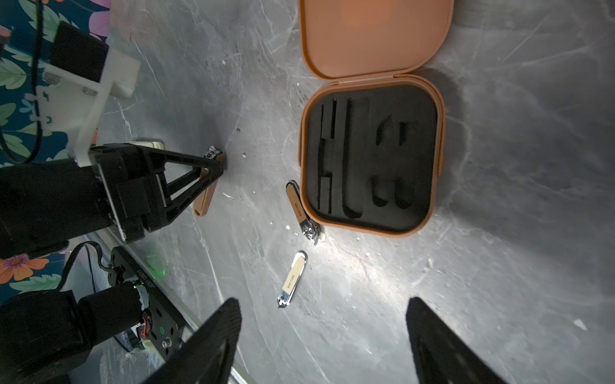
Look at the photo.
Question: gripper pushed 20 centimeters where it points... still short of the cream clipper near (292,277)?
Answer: Nope.

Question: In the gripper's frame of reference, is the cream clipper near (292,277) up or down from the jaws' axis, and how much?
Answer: Down 7.9 centimeters.

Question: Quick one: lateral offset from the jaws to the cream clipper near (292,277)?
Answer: Left 2.0 centimeters.

